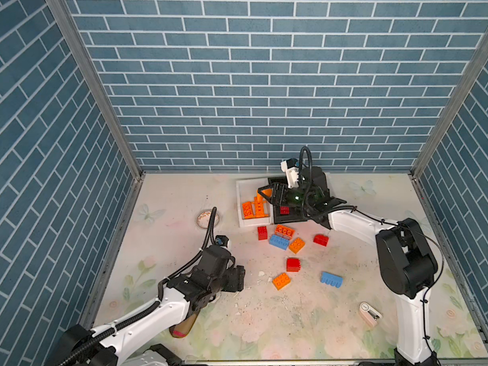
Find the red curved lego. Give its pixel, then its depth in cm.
(318, 239), 100.5 cm
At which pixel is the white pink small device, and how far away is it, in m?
(369, 313), 0.848 m
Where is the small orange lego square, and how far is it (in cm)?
(297, 245), 99.3 cm
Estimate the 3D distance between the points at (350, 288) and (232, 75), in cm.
77.6
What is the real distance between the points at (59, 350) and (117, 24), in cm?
82.7
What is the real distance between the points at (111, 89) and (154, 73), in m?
0.168
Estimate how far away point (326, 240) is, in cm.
101.1
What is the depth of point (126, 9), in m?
0.800
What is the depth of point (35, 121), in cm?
71.6
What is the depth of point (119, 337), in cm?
45.8
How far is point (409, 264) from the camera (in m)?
0.566
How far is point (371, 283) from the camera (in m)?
0.931
